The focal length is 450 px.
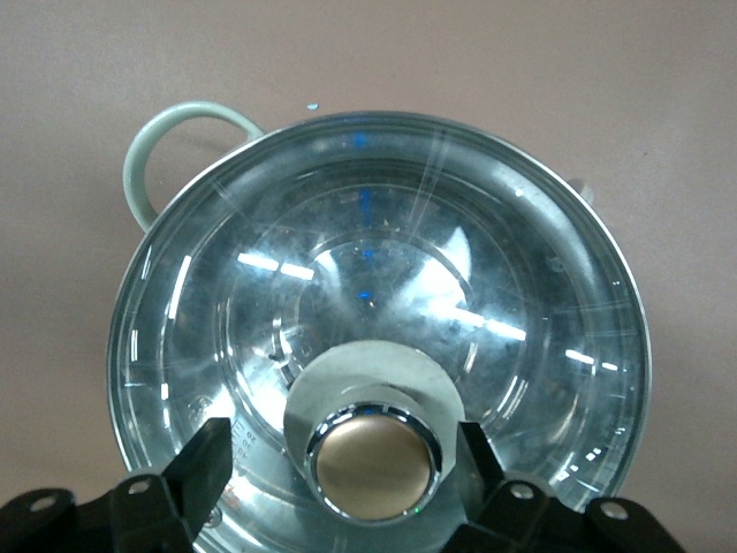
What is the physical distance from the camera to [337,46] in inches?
11.85

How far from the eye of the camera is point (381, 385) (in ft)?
0.508

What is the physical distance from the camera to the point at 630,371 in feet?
0.639

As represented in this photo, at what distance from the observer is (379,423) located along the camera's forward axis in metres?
0.138

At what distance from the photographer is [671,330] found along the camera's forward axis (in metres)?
0.330

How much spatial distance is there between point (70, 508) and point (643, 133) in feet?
1.197

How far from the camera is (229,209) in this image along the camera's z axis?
197 mm

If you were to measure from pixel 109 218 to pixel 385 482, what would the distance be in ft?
0.945

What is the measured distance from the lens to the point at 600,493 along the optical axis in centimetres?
20.4

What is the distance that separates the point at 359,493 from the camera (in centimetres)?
14.0

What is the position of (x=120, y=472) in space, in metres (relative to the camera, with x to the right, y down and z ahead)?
(-0.202, 0.153, 0.354)

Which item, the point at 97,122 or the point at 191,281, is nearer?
the point at 191,281

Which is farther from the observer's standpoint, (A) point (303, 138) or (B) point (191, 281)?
(B) point (191, 281)

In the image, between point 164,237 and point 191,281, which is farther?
point 191,281

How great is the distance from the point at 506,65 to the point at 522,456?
0.826 ft

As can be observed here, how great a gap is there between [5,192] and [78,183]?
0.180 feet

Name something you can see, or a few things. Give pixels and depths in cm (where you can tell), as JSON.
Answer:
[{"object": "glass lid", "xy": [380, 312]}, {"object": "copper knob", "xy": [374, 462], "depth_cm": 13.9}]

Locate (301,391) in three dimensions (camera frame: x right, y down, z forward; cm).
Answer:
(-2.5, 3.9, 15.9)
